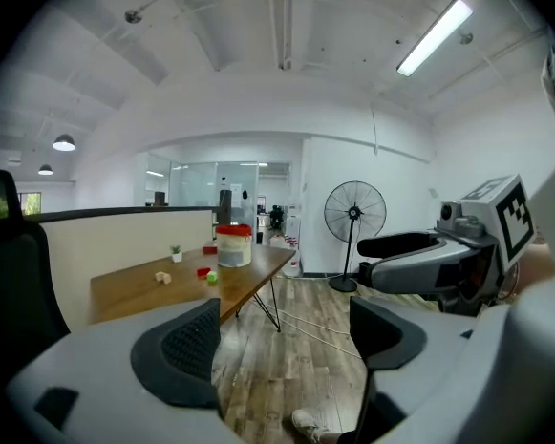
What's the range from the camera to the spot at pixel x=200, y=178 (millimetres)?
The spot at pixel x=200, y=178 sits about 4033 mm away.

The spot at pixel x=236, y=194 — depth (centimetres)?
Roughly 404.9 cm from the viewpoint.

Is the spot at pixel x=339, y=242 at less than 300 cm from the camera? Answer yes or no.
yes

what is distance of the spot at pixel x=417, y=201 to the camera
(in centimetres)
Approximately 184.3 cm.

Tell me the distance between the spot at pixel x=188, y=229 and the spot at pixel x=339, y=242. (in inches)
approx 75.1 in

